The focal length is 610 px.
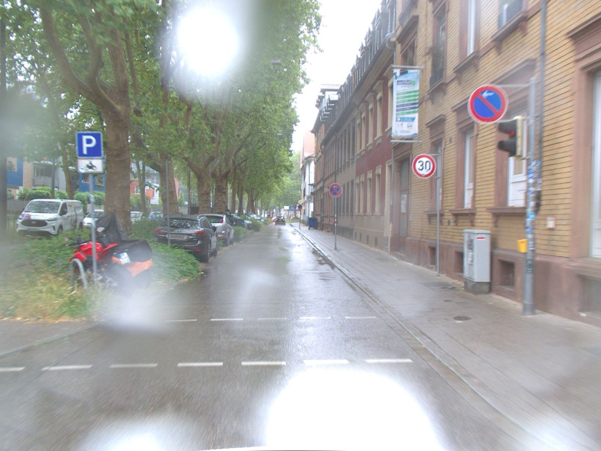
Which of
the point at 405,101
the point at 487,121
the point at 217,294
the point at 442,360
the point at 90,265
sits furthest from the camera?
the point at 405,101

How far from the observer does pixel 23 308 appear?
9.48m

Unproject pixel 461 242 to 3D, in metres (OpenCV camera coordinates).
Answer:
(3.95, 0.40, 15.00)

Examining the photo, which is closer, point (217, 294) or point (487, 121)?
point (487, 121)

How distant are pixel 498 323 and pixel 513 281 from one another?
105 inches

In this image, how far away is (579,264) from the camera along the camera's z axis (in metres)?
8.66

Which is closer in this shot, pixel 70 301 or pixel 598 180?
pixel 598 180

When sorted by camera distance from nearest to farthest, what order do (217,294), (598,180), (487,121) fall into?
(598,180)
(487,121)
(217,294)

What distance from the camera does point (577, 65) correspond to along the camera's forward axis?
29.5ft

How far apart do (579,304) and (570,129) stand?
99.3 inches

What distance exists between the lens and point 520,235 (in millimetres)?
11145

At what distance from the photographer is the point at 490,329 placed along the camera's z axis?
8.71 metres

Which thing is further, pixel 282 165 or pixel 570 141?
pixel 282 165

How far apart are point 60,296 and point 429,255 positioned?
1059cm

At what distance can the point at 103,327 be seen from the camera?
9.24 m

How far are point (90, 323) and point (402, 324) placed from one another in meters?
4.81

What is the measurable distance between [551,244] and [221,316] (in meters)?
5.43

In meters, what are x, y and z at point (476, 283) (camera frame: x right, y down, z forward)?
(3.50, 1.11, 12.15)

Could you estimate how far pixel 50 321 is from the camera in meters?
9.31

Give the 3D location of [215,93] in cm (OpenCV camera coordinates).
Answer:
(-588, -875, 4207)

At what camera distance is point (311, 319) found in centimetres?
979

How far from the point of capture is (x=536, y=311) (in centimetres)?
933

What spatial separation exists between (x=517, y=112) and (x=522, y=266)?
2.86m
